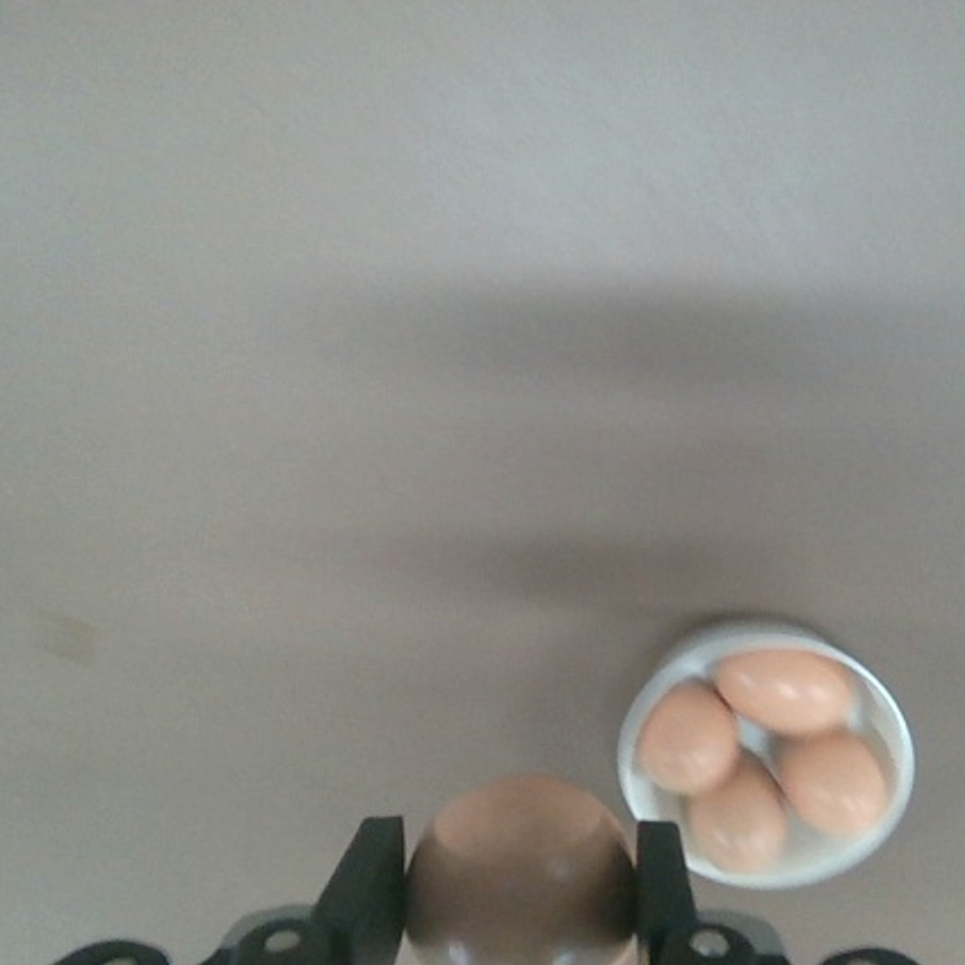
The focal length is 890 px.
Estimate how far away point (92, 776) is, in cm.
45.2
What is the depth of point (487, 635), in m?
0.408
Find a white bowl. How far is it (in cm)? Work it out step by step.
Pixel: (813, 856)
Endpoints: (653, 678), (881, 841)
Apparent span = √((881 - 653)² + (841 - 678)²) = 280 px
Real span ≈ 11.8 cm
Depth = focal length · real span / apparent span = 890 · 11.8 / 280 = 37.5 cm
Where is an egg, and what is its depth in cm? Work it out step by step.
Pixel: (783, 690)
Endpoints: (719, 691), (854, 691)
Apparent span = 854 - 719 = 135 px
Real span ≈ 5.5 cm
Depth = focal length · real span / apparent span = 890 · 5.5 / 135 = 36.3 cm
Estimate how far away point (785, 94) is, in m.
0.327
